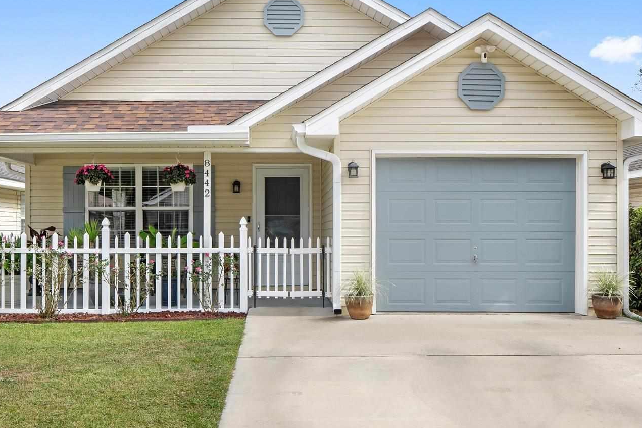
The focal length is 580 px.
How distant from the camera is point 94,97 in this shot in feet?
34.7

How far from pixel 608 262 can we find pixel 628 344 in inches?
83.4

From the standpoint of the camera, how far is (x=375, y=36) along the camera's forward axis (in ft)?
36.0

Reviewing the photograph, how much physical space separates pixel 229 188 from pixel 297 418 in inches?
279

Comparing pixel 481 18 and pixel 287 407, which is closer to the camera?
pixel 287 407

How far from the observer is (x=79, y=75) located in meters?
10.2

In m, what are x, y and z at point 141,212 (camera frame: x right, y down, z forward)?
(-3.27, -0.02, 10.36)

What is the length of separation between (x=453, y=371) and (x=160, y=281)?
4598 millimetres

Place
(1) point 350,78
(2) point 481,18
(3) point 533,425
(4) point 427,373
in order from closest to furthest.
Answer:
(3) point 533,425
(4) point 427,373
(2) point 481,18
(1) point 350,78

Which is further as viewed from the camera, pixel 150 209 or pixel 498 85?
pixel 150 209

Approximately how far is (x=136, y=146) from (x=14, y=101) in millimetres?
2953

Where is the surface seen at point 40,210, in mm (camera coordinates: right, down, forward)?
(-5431, -62, 10889)

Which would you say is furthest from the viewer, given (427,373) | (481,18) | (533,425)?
(481,18)

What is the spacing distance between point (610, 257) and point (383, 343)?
4.01m

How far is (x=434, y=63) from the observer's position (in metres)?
8.24

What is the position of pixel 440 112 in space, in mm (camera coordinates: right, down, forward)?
(1687, -1447, 8382)

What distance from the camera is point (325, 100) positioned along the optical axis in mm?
9707

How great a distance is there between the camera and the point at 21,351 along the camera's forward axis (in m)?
6.06

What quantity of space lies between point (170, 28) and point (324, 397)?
810 cm

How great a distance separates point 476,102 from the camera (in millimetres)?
8373

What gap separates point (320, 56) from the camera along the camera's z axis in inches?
430

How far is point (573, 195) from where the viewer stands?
8.58 metres

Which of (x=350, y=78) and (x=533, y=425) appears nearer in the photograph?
(x=533, y=425)
